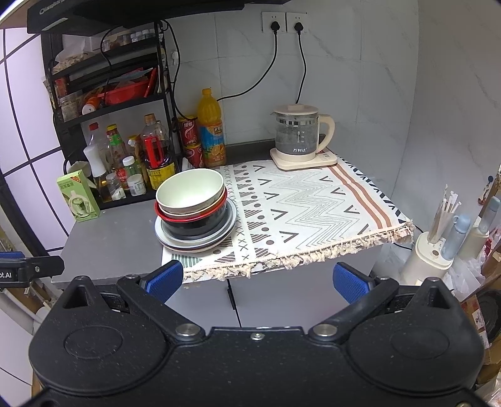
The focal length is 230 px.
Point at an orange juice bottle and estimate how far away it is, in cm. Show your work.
Pixel: (211, 130)
Edges: (198, 129), (223, 126)
Span in pixels = sqrt((223 - 198)^2 + (129 - 126)^2) = 25 px
Actual span ≈ 8.2 cm
Depth = focal length * actual span / span in pixels = 230 * 8.2 / 25 = 75.4 cm
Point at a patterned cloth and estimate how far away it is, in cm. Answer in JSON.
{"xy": [313, 207], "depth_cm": 60.3}
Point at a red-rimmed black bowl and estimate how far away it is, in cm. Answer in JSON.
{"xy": [193, 224], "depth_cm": 43.9}
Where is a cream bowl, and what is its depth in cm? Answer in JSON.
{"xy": [190, 191], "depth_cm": 52.6}
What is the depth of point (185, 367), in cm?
4.2
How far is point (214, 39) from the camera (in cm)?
62.2
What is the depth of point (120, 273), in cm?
44.9
